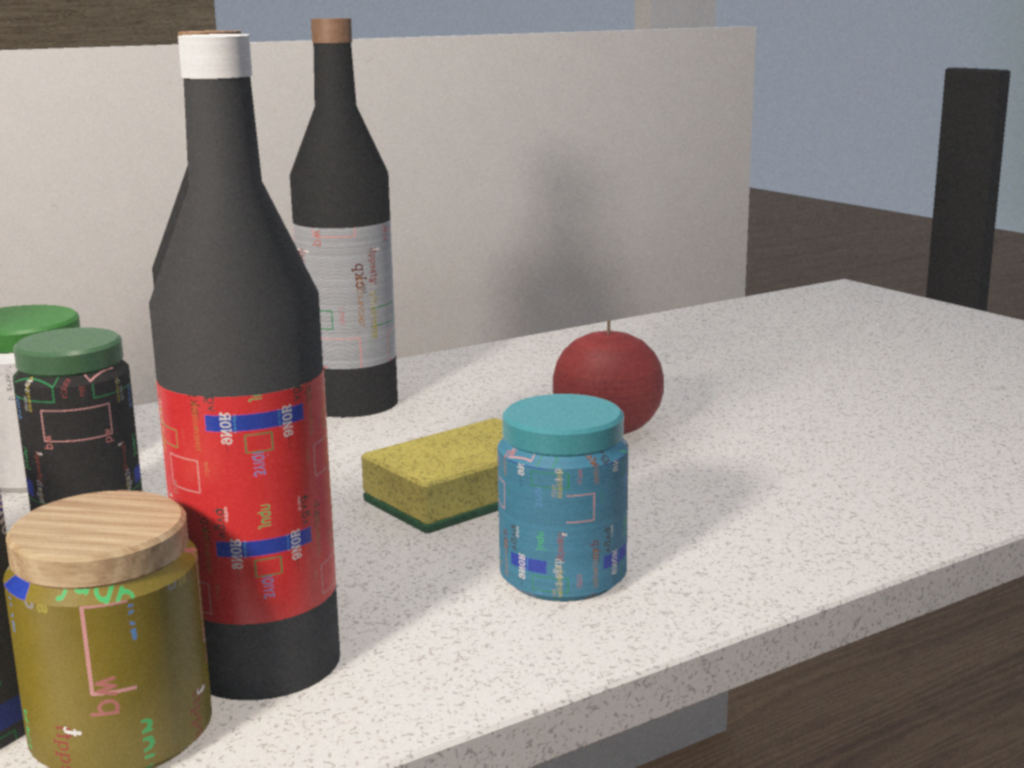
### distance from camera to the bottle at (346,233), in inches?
37.4 inches.

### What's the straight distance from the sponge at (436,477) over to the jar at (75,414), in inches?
8.5 inches.

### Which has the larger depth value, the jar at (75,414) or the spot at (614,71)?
The spot at (614,71).

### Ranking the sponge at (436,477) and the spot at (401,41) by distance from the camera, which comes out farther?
The spot at (401,41).

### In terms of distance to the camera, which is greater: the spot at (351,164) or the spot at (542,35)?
The spot at (542,35).

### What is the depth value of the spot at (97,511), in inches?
21.6 inches.

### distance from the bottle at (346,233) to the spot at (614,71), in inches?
22.7 inches.

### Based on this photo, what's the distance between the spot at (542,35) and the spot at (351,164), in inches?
19.3 inches.

